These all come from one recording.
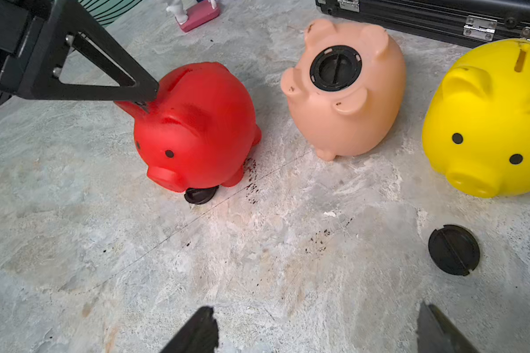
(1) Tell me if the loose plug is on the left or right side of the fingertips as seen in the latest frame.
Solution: right
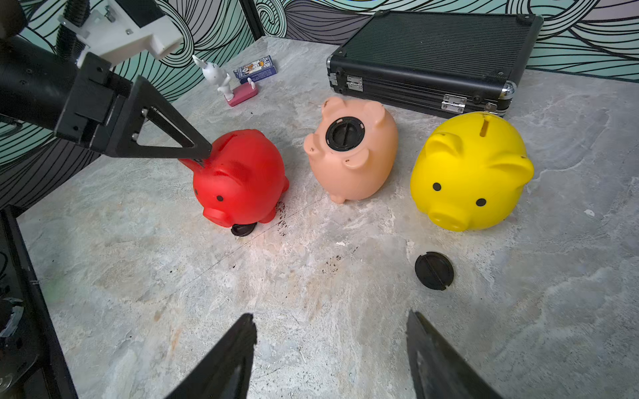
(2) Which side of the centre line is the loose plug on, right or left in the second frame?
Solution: right
